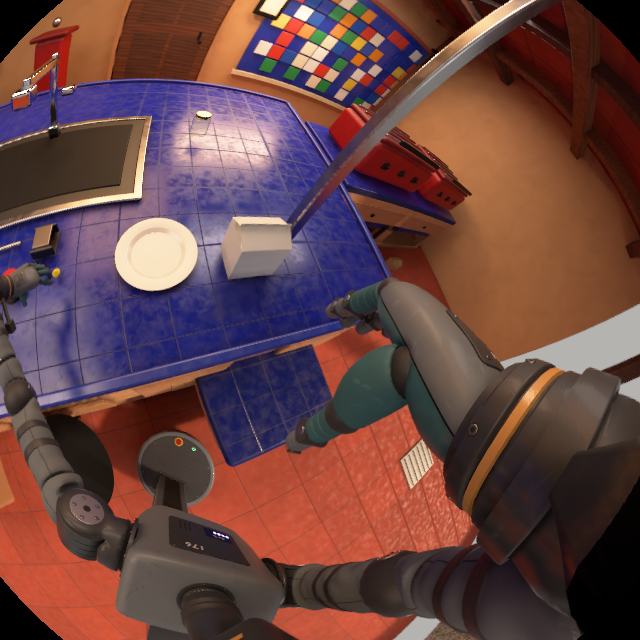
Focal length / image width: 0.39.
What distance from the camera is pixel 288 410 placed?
3.838 feet

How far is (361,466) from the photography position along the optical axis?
72.45 inches

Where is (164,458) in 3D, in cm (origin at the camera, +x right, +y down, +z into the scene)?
(-81.7, 72.8, 97.6)

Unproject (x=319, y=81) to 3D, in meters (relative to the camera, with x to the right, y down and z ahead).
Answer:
(-0.008, -3.724, 2.580)

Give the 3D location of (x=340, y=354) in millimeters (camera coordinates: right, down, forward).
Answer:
(179, 302, 2145)

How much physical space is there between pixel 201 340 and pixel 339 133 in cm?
204.6

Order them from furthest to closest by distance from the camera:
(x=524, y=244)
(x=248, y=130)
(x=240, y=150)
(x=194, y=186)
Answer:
(x=524, y=244), (x=248, y=130), (x=240, y=150), (x=194, y=186)

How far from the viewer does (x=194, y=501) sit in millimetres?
960

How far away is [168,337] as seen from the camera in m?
0.64

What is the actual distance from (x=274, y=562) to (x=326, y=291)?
949 mm

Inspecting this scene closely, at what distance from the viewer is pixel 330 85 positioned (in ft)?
8.95

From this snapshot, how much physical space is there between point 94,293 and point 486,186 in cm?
436.1

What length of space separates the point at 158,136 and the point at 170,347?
1107 millimetres

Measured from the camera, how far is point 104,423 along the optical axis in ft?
3.23

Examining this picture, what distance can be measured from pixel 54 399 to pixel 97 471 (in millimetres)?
468

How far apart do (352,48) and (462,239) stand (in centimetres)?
353.2

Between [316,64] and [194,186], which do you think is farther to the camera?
[316,64]

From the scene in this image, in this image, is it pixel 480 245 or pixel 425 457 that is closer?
pixel 425 457

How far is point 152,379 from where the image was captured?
0.55m

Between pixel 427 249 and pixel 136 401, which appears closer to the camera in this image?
pixel 136 401

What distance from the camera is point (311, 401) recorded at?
1.26m

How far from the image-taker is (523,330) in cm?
279.3

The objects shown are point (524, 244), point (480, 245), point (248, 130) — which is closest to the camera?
point (248, 130)
